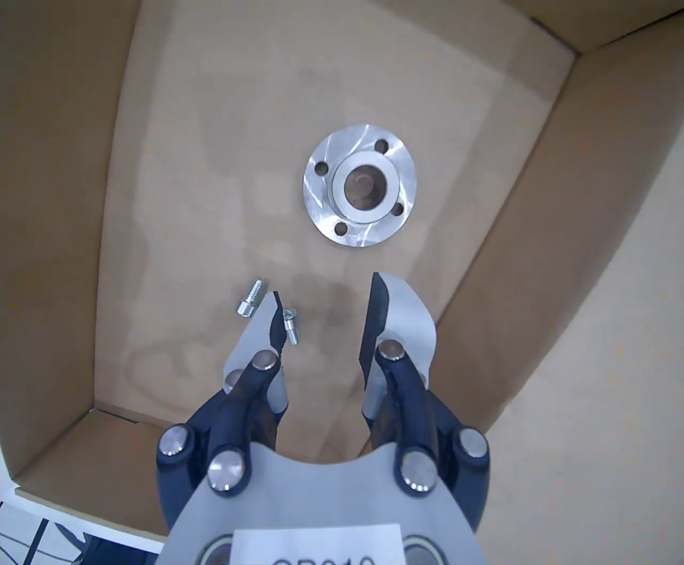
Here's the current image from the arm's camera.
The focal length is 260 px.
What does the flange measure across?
~5.6 centimetres
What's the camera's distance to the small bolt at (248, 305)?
~14.4 centimetres
